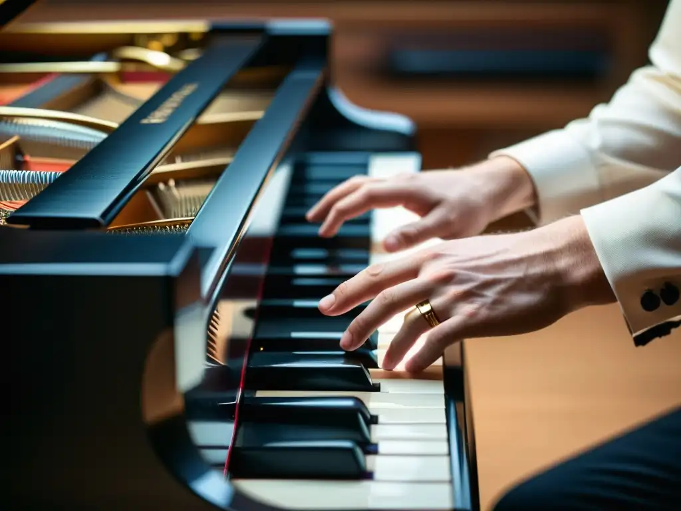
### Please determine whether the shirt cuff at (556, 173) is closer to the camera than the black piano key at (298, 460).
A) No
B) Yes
A

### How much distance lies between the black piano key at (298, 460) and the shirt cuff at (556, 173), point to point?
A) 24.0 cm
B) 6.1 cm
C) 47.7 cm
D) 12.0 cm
C

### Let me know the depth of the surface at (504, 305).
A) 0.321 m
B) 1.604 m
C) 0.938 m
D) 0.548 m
C

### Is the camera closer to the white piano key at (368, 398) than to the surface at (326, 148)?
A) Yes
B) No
A

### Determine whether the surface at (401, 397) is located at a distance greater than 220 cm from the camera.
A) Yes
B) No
B

